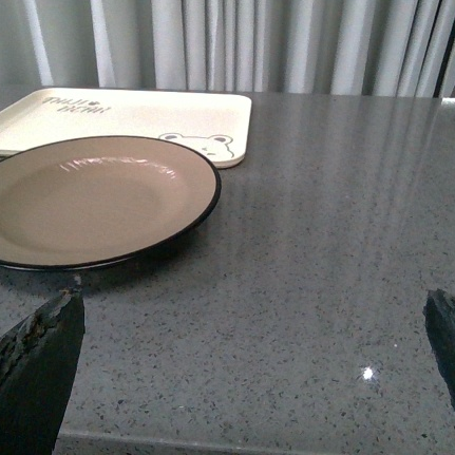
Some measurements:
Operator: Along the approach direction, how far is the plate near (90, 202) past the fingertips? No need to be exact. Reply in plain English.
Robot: The remaining forward travel before the fingers are even with the plate near (90, 202) is 27 centimetres.
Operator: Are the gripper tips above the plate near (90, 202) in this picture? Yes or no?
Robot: No.
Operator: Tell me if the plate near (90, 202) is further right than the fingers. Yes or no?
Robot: no
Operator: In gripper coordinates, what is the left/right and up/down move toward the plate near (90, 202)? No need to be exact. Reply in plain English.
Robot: The in-plane displacement from the gripper axis to the plate near (90, 202) amounts to 12 centimetres left and 12 centimetres down.
